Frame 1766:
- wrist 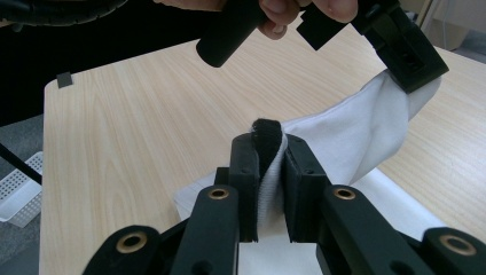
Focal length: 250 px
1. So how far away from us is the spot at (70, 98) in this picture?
36.8 cm
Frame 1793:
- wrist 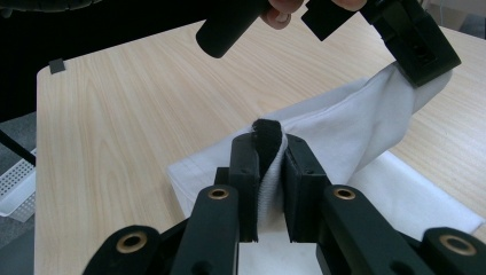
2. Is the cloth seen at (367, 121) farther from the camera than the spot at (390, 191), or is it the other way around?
the spot at (390, 191)
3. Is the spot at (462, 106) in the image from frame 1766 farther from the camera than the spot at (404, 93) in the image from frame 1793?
yep
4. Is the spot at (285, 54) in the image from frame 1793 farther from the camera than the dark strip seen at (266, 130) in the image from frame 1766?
yep
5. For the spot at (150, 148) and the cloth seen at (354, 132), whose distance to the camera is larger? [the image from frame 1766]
the spot at (150, 148)
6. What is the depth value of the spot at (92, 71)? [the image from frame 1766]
42.3 cm
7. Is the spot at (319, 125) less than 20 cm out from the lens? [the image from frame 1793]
yep
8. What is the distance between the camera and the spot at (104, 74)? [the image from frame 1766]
41.5 cm
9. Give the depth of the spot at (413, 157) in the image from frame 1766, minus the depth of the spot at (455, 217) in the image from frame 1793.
7.2 cm
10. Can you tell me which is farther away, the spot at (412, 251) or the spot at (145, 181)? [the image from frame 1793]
the spot at (145, 181)
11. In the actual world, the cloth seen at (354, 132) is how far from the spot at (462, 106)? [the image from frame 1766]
27.5 cm
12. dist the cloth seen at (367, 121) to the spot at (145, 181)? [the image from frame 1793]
19.1 cm
